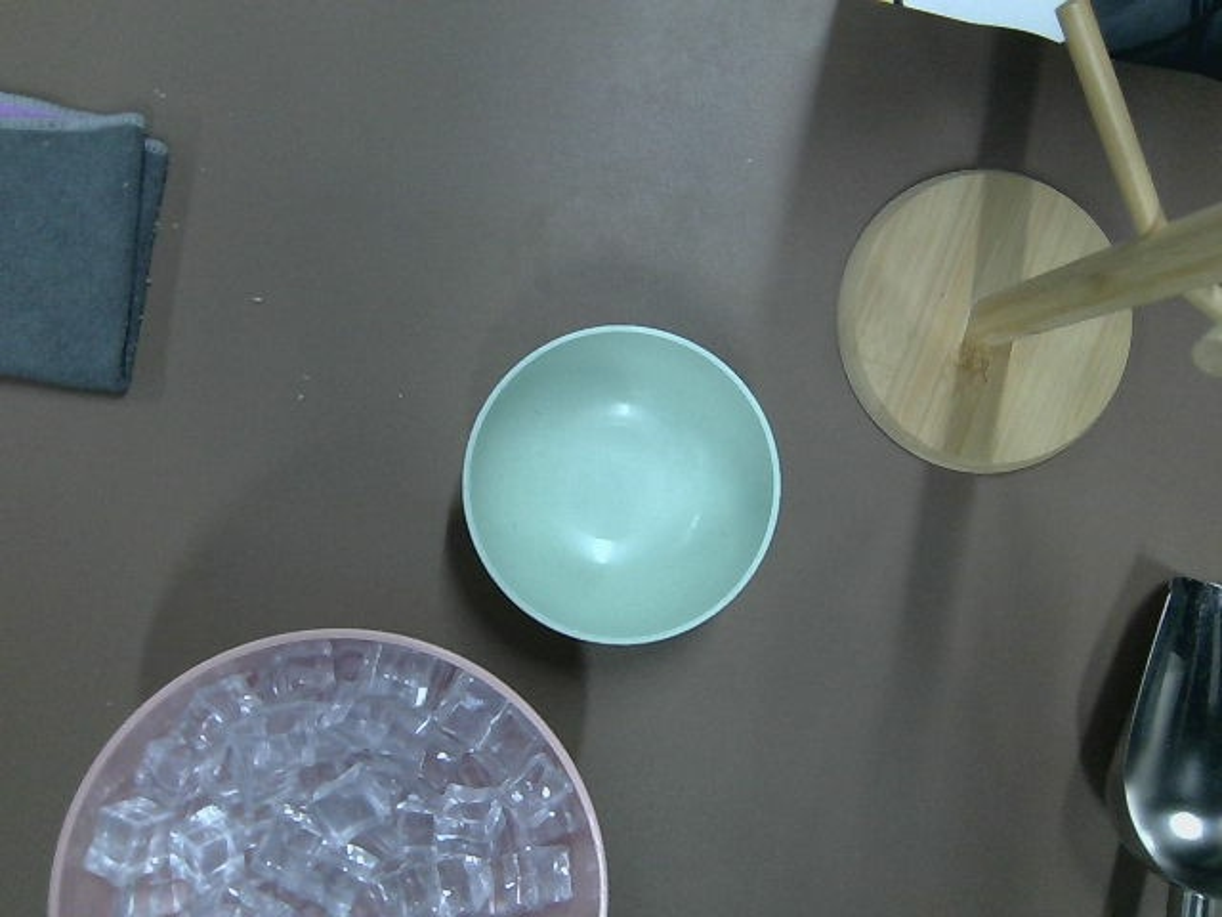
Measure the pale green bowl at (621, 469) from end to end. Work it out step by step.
Physical size ~ 13.4 cm
Edges: (463, 485), (779, 485)
Size in pixels = 779 - 463 = 316 px
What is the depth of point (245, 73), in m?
0.418
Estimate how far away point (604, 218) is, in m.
0.431
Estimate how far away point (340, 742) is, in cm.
34.0
